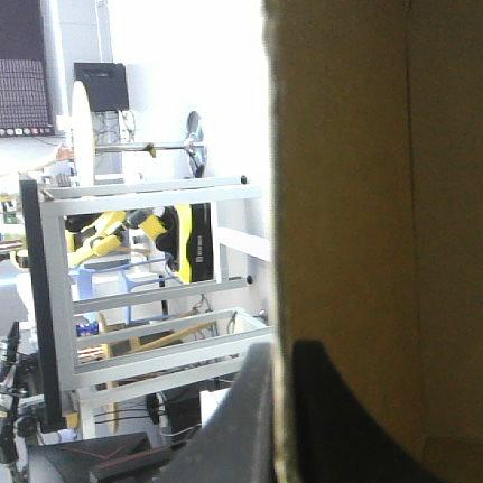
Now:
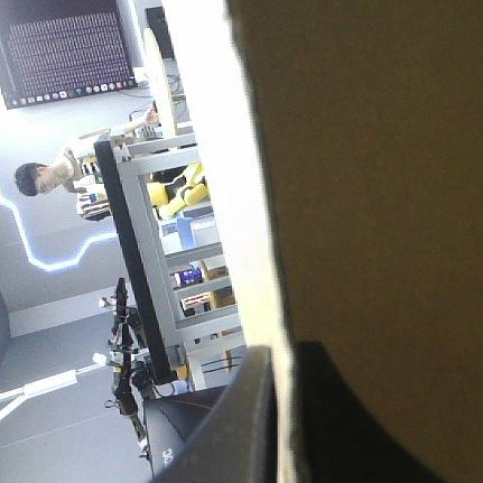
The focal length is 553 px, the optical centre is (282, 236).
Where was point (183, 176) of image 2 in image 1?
[93, 226]
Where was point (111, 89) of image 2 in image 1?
[26, 134]
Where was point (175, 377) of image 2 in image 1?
[64, 424]
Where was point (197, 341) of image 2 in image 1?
[98, 386]
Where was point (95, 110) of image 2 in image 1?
[6, 153]
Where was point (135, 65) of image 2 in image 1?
[55, 114]
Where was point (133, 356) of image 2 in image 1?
[22, 401]
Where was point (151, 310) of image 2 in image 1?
[52, 352]
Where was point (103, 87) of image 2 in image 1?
[17, 131]
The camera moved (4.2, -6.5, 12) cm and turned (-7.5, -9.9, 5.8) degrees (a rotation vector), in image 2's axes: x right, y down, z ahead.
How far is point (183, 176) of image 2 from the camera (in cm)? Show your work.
Match in image 1: (93, 226)
Lens distortion: small
Without the rotation = (93, 226) rotated by (7.5, 9.9, -5.8) degrees = (190, 169)
Shift in x = 190 - 183 = 7 px, too small to triangulate
Depth by eye ≈ 413.4 cm
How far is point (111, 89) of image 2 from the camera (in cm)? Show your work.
Match in image 1: (26, 134)
Lens distortion: small
Without the rotation = (26, 134) rotated by (7.5, 9.9, -5.8) degrees = (117, 87)
Shift in x = 117 - 111 = 6 px, too small to triangulate
Depth by eye ≈ 624.4 cm
